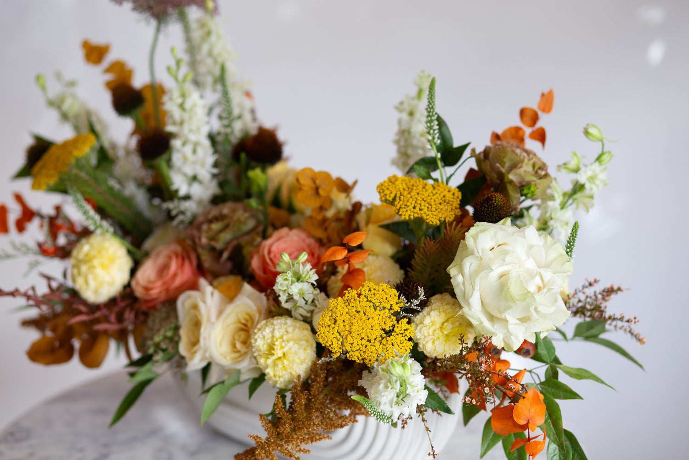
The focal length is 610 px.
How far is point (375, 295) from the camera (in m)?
0.462
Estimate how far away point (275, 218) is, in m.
0.662
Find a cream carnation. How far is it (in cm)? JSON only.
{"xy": [511, 282], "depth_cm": 42.6}
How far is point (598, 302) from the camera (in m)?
0.547
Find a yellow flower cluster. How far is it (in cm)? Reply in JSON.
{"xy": [366, 324], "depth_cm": 45.5}
